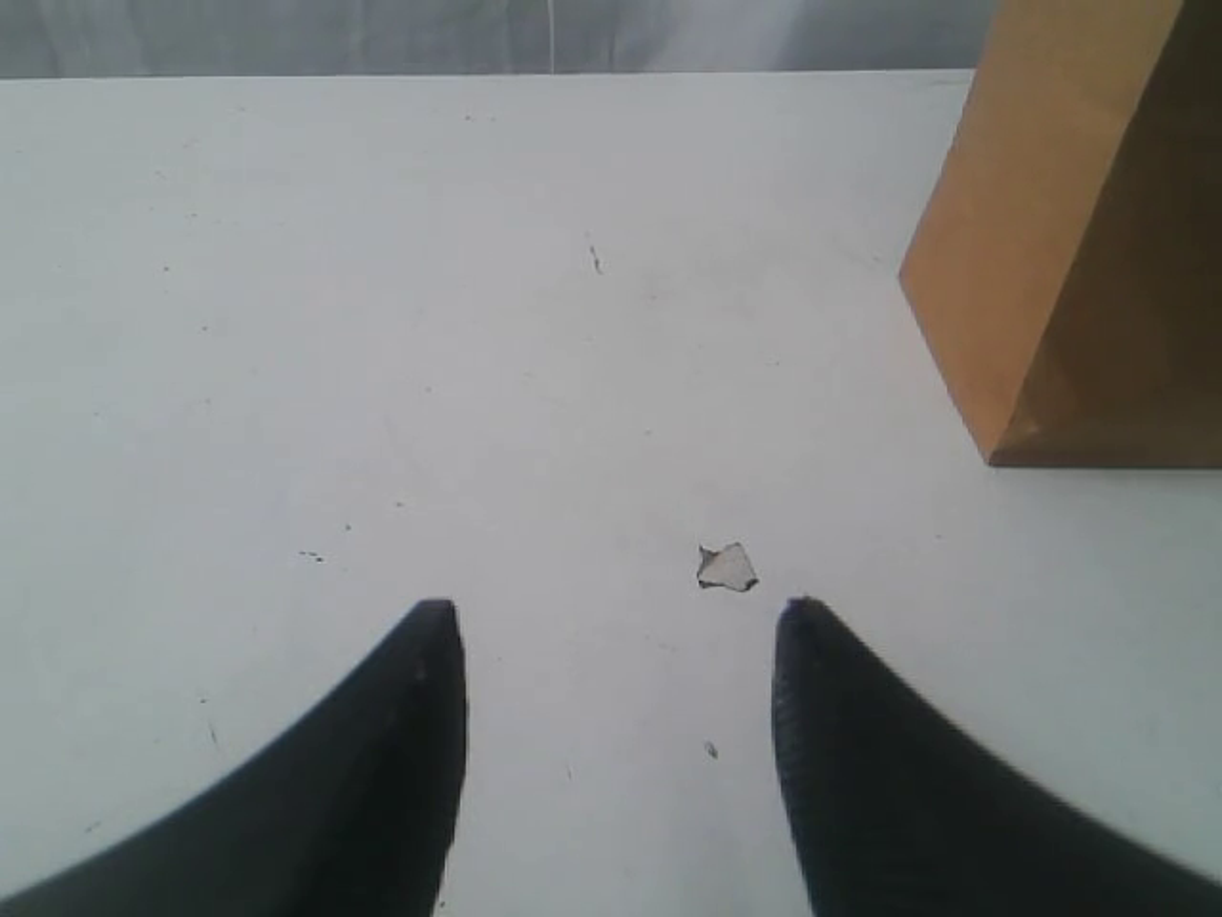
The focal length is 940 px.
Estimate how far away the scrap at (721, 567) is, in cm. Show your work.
Actual size ~ 2.0 cm
Edge pixels: (699, 567), (753, 567)
Size in pixels = 753 - 699 = 54 px
Depth = focal length * actual size / size in pixels = 940 * 2.0 / 54 = 34.8 cm
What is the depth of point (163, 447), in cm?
38.1
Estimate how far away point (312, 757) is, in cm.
8.1
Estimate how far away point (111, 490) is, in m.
0.36
